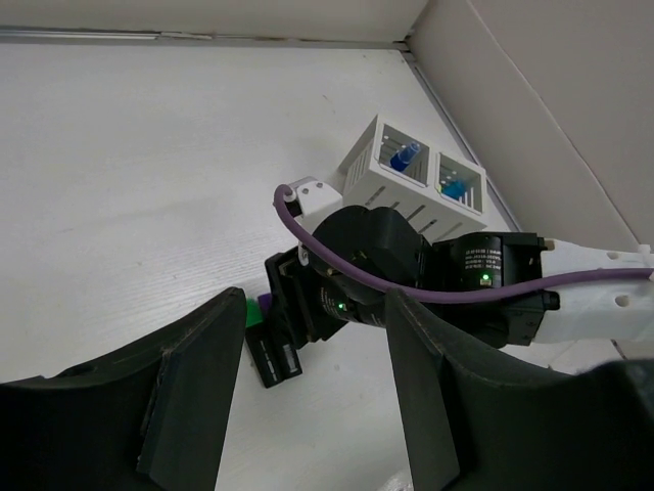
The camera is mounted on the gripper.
Has the organiser tray got more than 30 cm of space between it and the camera? True or false? true
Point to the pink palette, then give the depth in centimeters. I don't see any pink palette in this image.
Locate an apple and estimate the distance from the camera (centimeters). This image doesn't seem to have an apple in it.
